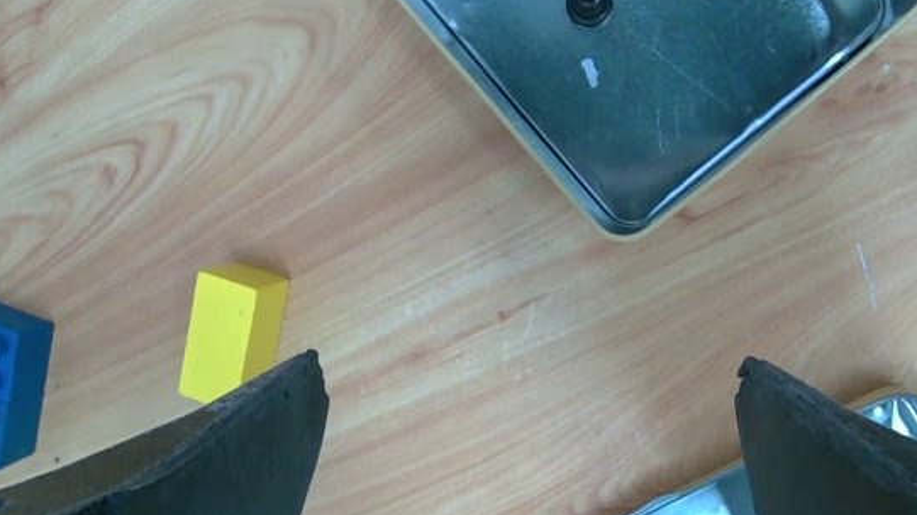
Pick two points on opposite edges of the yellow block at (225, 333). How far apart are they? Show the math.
Physical size ≈ 3.3 cm
Opposite edges: (188, 327), (278, 342)
Apparent size = √((278 − 188)² + (342 − 327)²) = 91 px
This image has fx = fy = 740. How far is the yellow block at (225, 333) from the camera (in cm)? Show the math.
Distance = focal length × physical size / apparent size = 740 × 3.3 / 91 = 26.8 cm
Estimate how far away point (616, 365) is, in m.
0.273
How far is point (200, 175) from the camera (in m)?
0.287
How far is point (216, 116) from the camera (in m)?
0.282
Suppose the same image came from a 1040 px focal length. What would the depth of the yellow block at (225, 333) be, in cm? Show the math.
Distance = focal length × physical size / apparent size = 1040 × 3.3 / 91 = 37.7 cm
